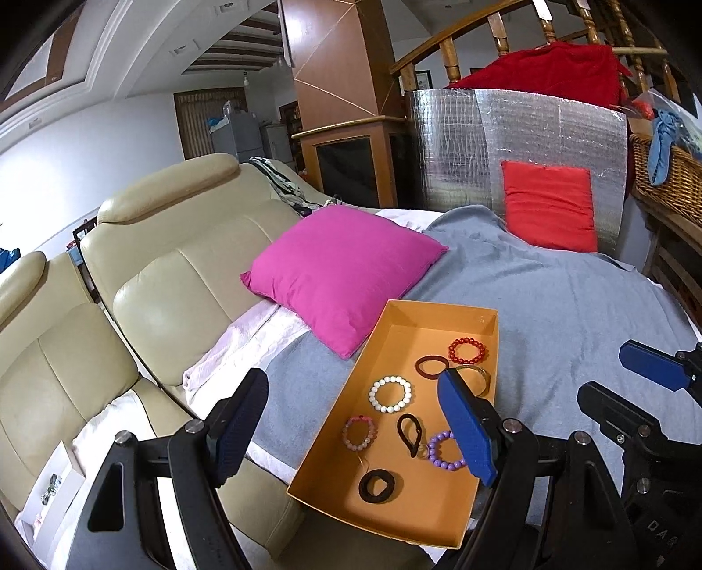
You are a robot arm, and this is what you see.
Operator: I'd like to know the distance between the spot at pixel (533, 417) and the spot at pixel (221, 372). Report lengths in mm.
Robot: about 570 mm
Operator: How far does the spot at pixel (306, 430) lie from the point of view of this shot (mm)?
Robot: about 370 mm
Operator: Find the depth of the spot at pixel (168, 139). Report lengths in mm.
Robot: about 2773 mm
